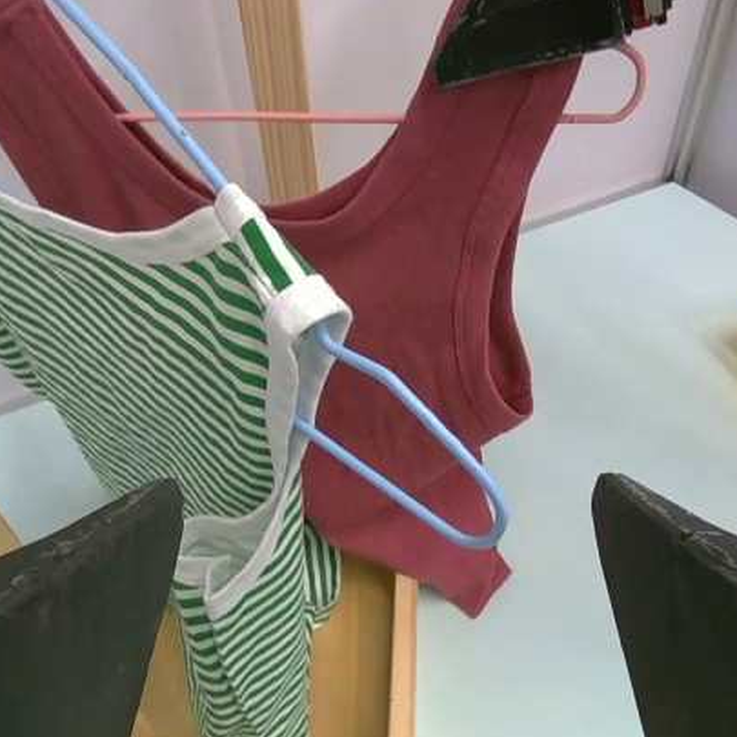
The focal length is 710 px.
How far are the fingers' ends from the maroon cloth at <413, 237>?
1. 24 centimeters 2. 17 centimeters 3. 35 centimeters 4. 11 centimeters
1.
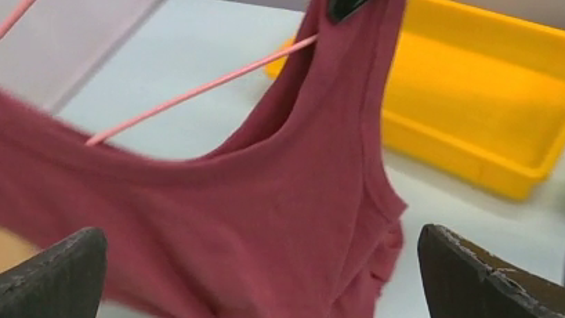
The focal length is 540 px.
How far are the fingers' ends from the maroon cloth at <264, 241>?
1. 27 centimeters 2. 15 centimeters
1.
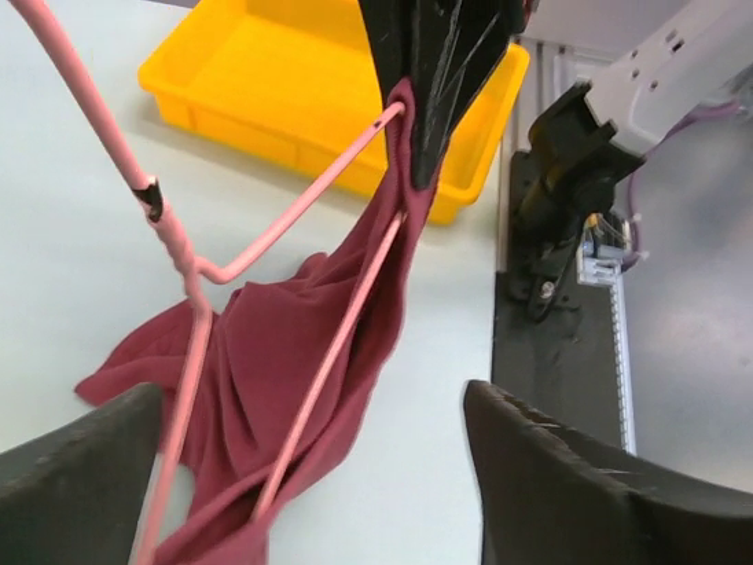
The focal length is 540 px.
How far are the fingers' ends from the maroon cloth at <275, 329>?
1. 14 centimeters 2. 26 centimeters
2.
